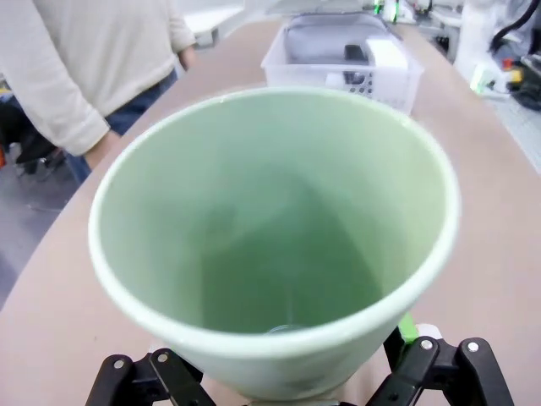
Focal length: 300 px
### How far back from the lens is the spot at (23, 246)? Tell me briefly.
The spot at (23, 246) is at a depth of 156.9 centimeters.

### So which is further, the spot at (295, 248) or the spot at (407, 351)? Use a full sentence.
Of the spot at (295, 248) and the spot at (407, 351), the more remote from the camera is the spot at (295, 248).

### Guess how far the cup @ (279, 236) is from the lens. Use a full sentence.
The distance from the camera to the cup @ (279, 236) is 13.3 centimeters.

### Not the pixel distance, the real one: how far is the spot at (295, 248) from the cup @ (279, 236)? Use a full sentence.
distance from the spot at (295, 248) to the cup @ (279, 236) is roughly 1.0 centimeters

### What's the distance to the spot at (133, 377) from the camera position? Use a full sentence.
Relative to the camera, the spot at (133, 377) sits at a depth of 8.8 centimeters.

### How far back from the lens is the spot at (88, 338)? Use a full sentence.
The spot at (88, 338) appears at a camera distance of 20.2 centimeters.

